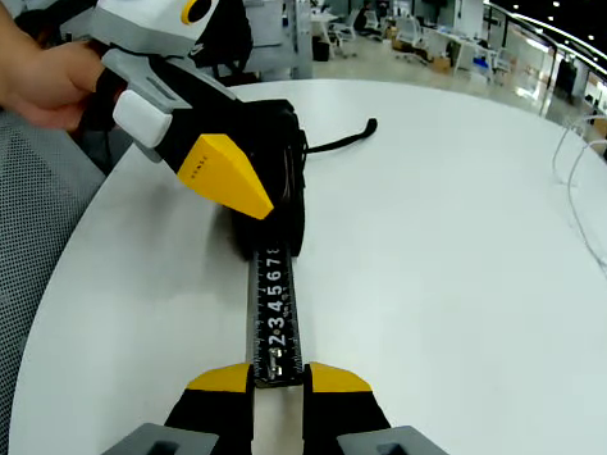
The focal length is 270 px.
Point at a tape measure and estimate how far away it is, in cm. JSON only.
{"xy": [274, 324], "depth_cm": 12.5}
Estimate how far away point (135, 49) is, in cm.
11.7
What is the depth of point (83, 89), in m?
0.120
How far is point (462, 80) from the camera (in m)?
2.911
